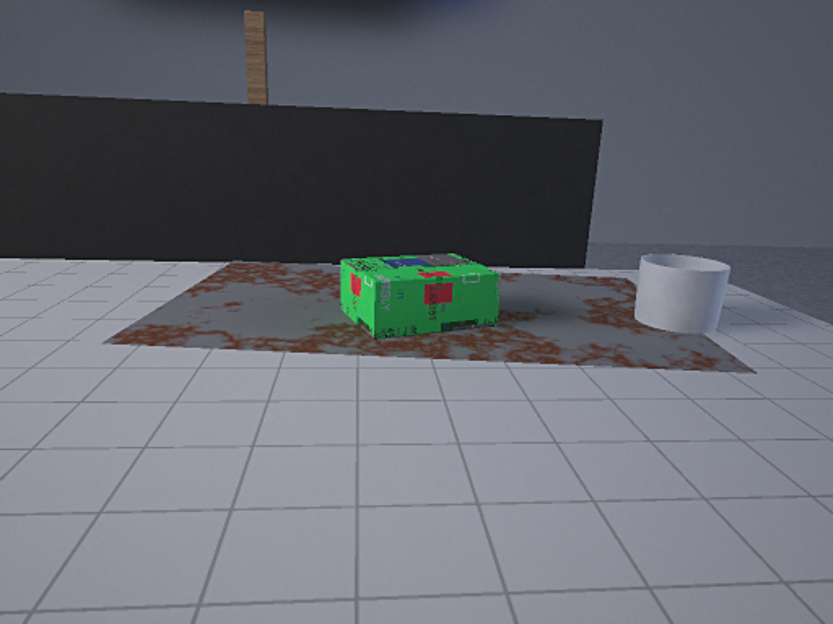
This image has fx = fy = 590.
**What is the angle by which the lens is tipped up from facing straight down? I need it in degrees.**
73

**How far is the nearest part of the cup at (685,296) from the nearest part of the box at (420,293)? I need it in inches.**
4

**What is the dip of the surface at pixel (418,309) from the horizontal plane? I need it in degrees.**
90

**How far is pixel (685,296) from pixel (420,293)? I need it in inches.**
7

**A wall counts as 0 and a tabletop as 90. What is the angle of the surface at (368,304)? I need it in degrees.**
0

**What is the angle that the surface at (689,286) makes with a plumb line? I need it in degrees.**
1

